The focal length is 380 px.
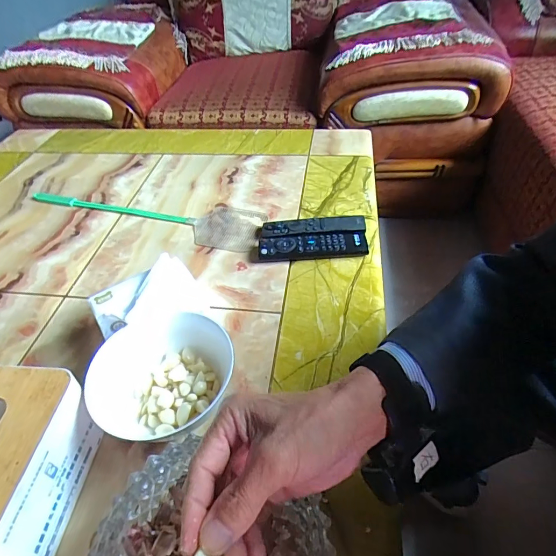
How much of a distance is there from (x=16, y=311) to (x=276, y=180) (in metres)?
0.481

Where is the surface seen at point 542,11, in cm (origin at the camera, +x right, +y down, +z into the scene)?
(99.4, -100.2, 141.6)

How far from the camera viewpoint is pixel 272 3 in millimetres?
1361

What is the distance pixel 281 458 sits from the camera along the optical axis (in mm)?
223

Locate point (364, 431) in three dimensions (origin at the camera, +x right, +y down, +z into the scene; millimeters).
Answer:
(59, 105, 257)

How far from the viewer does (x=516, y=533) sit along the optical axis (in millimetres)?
643

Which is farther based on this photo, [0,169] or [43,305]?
[0,169]

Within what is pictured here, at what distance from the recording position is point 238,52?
4.985 feet

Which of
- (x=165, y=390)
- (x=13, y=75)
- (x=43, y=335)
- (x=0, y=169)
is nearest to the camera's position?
(x=165, y=390)

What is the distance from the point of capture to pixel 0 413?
32.2cm

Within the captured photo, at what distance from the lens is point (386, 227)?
138.7cm

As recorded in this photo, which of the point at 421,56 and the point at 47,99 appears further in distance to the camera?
the point at 47,99

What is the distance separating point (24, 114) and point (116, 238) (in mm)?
994

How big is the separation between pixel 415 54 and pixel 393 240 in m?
0.595

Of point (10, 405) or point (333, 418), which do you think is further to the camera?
point (10, 405)

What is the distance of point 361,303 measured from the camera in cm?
50.4

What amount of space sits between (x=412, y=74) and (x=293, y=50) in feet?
2.099

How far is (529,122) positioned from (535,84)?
0.847 ft

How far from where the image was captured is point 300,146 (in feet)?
2.738

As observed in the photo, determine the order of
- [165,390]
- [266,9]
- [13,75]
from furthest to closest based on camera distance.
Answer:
[266,9] → [13,75] → [165,390]

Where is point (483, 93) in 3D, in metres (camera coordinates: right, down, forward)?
(0.592, -0.532, 1.089)

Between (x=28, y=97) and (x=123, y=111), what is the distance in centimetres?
31.6

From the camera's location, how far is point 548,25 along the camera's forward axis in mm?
1418
